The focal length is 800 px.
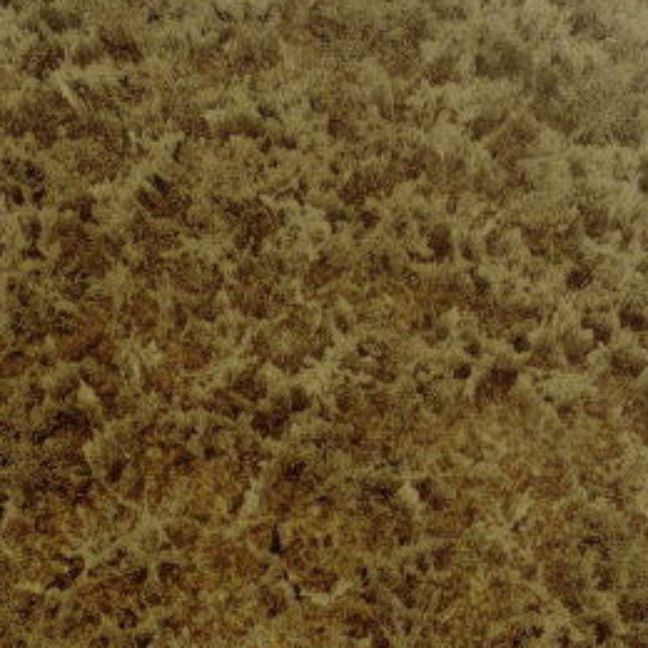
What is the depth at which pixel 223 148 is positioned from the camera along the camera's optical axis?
5.81m

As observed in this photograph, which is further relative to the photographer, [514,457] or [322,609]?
[514,457]

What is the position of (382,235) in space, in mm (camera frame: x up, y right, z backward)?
(618, 399, -5329)

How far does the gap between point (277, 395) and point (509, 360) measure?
1494 mm

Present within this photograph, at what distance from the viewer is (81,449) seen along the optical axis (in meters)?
5.12

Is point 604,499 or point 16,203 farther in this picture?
point 16,203

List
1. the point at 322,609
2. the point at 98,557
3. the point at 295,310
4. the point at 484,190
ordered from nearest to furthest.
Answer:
the point at 98,557
the point at 322,609
the point at 295,310
the point at 484,190

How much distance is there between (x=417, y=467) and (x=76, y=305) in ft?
7.53

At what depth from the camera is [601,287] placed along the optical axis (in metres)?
5.53

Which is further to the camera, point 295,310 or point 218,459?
point 295,310

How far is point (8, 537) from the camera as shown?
4.92m

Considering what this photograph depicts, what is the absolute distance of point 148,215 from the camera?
17.7 feet

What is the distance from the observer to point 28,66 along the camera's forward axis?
5972 mm

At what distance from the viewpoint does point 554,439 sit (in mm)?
5229

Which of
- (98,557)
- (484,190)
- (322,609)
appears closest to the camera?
(98,557)

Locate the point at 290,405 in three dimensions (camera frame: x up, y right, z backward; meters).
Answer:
(-0.44, -0.19, -5.02)

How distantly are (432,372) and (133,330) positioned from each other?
1.93m

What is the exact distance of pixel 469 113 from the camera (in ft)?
19.0

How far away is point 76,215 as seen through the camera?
5.60 m

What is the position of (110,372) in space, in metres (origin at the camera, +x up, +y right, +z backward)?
(-0.25, -1.32, -5.26)

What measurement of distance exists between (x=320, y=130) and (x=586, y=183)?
2047mm

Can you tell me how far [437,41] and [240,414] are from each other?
341 cm

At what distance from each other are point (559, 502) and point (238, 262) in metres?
2.58
